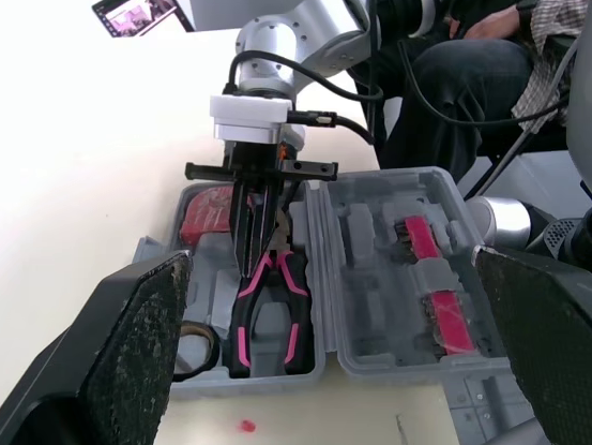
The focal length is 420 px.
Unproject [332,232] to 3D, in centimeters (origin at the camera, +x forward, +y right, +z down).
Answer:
(33.1, 2.9, 0.8)

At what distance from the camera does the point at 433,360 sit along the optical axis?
0.261 m

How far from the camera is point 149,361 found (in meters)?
0.075

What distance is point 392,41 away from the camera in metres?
0.356

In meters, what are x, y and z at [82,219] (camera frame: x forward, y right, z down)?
(0.397, -0.197, -0.003)

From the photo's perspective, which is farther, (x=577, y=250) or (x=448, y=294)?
(x=577, y=250)

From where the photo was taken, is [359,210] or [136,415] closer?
[136,415]

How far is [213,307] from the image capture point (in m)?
0.294

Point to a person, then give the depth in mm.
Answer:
(486, 48), 802 mm

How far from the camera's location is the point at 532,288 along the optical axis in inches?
3.09

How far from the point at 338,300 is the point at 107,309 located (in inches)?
8.87

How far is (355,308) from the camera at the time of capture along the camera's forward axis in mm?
289

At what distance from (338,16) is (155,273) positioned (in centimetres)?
30.0

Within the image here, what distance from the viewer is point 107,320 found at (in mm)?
65

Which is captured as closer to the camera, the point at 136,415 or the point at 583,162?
the point at 136,415

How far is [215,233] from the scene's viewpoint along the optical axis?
0.341 meters

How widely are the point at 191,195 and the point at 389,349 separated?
0.704 ft

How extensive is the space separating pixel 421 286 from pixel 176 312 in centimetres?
22.8
